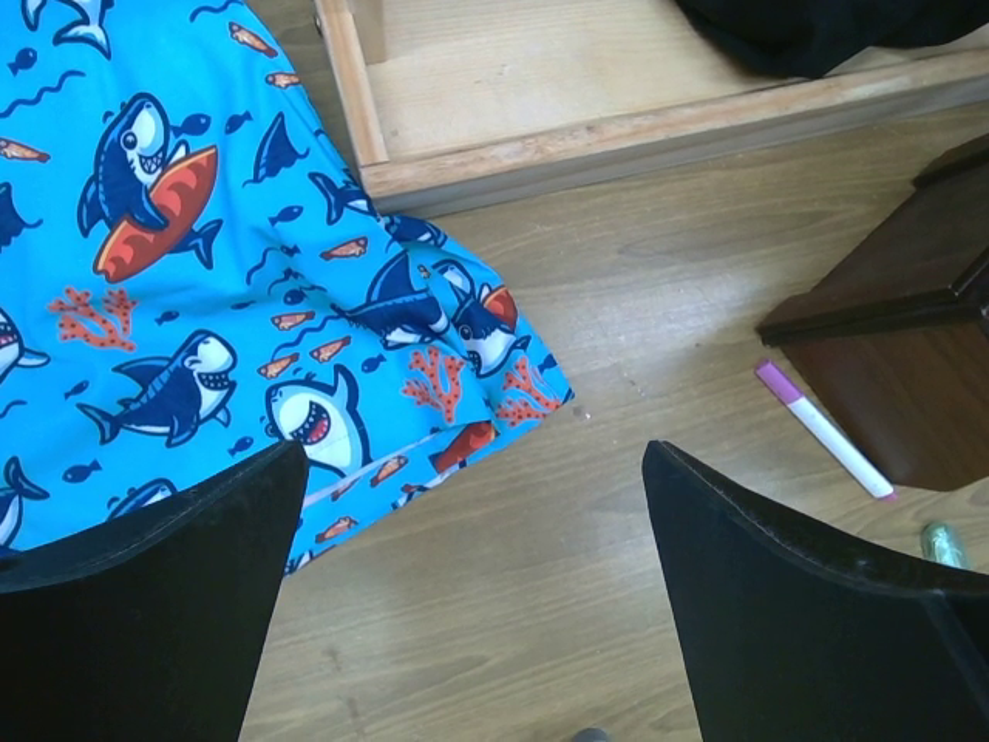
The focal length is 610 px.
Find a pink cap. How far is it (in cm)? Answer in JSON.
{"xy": [770, 374], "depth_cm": 37.9}
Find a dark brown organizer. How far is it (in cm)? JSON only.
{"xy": [887, 340], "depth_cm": 30.5}
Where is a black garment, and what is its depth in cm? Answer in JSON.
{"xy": [778, 37], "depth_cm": 34.8}
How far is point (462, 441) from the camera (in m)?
0.342
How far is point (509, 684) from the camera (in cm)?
34.7
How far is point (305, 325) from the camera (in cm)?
33.9
